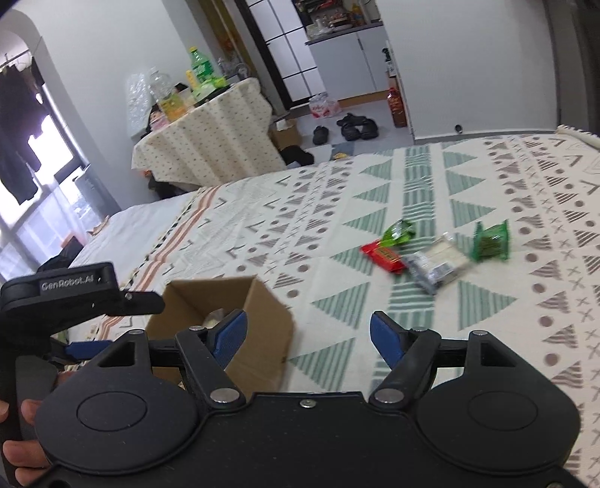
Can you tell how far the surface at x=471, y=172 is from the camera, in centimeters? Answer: 42 cm
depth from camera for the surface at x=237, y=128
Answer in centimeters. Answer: 91 cm
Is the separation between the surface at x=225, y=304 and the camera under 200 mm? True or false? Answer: false
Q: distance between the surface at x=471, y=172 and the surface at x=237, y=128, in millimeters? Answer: 788 mm
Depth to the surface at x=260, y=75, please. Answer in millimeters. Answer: 2879 mm
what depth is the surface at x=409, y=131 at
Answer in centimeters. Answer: 160 cm
